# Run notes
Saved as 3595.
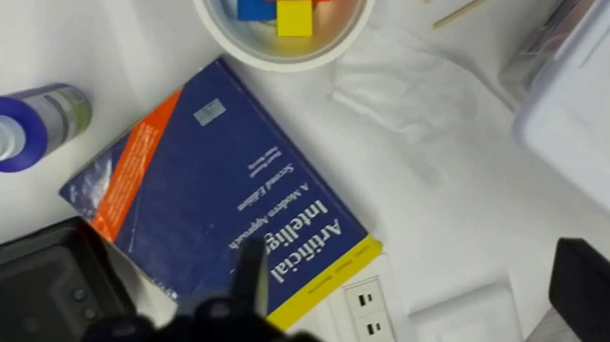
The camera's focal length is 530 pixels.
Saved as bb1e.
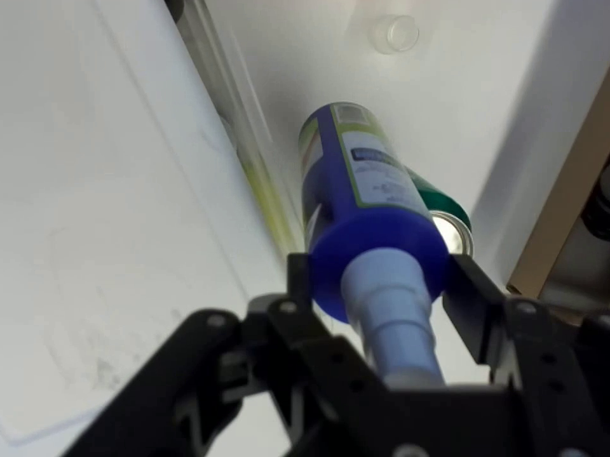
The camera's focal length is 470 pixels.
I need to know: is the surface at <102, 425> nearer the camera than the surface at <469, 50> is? yes
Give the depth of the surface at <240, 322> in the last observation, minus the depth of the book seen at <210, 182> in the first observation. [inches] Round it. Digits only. -14
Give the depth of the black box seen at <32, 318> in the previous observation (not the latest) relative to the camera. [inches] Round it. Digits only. 18
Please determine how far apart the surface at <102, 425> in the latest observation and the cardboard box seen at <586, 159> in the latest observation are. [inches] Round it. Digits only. 15
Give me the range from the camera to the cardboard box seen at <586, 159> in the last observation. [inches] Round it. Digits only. 14
